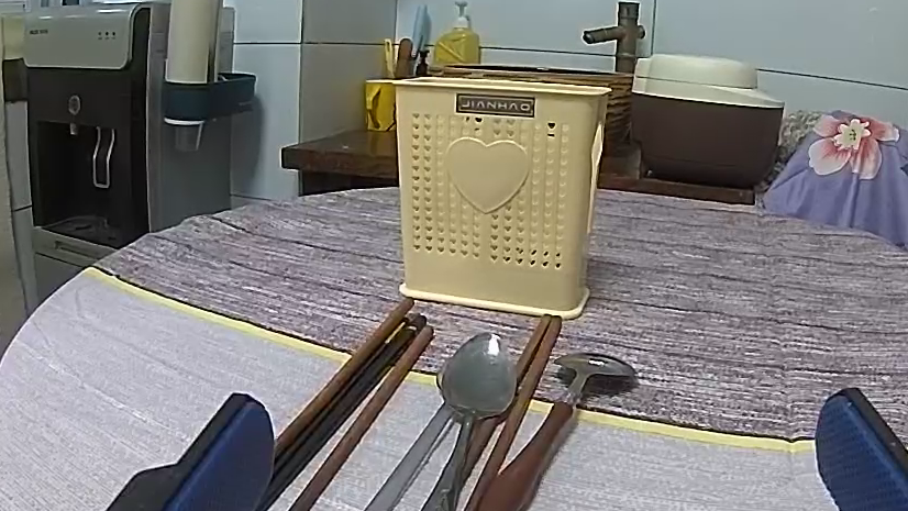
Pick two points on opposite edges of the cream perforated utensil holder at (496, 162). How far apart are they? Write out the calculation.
Physical size ≈ 13.2 cm
Edge pixels: (400, 185), (592, 203)
Size in the image = √((592 - 400)² + (203 - 185)²) = 193 px
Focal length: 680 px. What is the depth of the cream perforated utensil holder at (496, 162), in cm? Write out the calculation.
Depth = focal length × physical size / size in the image = 680 × 13.2 / 193 = 46.5 cm
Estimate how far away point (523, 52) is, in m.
1.457
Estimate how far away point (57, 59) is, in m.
0.923
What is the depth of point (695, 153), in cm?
95.6
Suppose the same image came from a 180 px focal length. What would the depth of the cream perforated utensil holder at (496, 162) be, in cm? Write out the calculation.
Depth = focal length × physical size / size in the image = 180 × 13.2 / 193 = 12.3 cm
